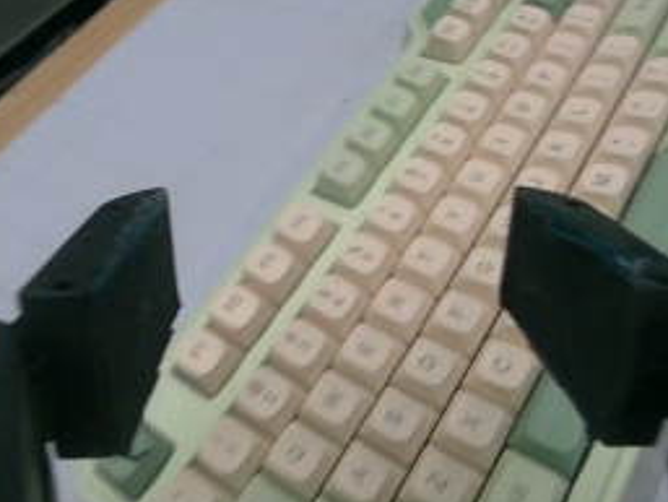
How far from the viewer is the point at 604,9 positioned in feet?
0.794

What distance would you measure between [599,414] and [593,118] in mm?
152

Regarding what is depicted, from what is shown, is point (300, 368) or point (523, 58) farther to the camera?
point (523, 58)

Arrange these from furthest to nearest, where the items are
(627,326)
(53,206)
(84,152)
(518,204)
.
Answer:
1. (84,152)
2. (53,206)
3. (518,204)
4. (627,326)

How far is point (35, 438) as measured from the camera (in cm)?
6.0

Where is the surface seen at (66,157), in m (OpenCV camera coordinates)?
(-0.160, -0.056, 0.332)

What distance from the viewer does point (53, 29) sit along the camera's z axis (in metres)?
1.573

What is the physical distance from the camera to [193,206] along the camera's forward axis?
279 mm

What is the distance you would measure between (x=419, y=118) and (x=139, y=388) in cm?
17.3

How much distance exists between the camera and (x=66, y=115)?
0.358 m

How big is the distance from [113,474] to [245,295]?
0.222ft

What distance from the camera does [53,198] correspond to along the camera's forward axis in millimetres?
311

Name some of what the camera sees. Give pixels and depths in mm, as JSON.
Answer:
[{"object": "keyboard", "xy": [437, 292], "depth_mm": 185}]

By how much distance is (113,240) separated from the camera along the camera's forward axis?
3.46 inches

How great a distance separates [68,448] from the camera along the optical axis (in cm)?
7.9

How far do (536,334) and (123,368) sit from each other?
0.070m

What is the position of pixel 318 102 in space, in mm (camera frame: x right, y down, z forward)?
(-9, -78, 302)

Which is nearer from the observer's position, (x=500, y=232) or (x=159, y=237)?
(x=159, y=237)
